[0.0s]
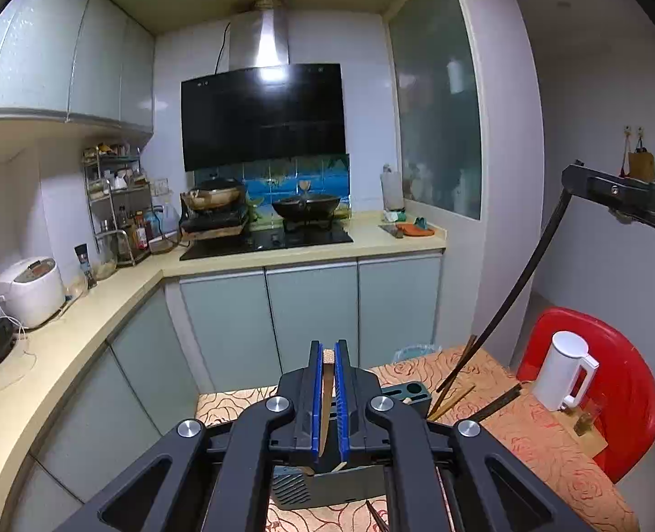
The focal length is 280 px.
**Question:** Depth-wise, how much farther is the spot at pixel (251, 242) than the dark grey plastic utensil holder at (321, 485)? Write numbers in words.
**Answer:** ninety-six centimetres

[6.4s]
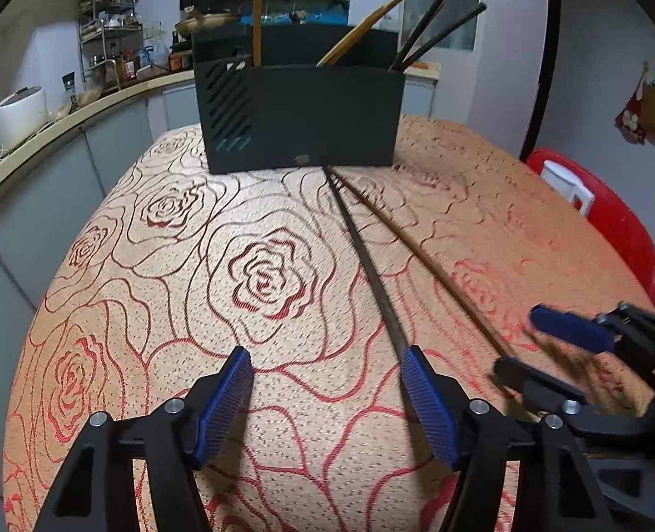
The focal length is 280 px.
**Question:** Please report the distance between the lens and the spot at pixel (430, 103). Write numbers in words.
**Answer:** one hundred centimetres

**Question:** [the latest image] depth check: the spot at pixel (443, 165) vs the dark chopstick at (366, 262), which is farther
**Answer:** the spot at pixel (443, 165)

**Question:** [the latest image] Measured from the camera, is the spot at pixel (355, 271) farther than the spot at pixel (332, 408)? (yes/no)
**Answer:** yes

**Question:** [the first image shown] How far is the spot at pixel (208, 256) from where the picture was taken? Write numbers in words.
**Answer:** one hundred eight centimetres

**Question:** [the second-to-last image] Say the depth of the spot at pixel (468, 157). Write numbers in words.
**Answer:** eighty-seven centimetres

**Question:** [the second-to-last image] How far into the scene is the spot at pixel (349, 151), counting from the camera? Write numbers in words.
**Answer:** one hundred forty-eight centimetres

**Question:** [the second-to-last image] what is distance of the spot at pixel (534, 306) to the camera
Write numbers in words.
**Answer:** one hundred ninety-two centimetres

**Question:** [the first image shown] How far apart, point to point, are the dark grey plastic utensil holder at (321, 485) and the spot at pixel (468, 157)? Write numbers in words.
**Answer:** one hundred three centimetres

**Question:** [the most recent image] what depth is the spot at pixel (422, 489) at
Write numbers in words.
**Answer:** eight centimetres

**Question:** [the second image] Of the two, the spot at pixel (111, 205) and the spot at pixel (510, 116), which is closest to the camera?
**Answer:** the spot at pixel (111, 205)

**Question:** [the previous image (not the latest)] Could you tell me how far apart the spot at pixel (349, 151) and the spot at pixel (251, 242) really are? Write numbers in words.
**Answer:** seventy-six centimetres

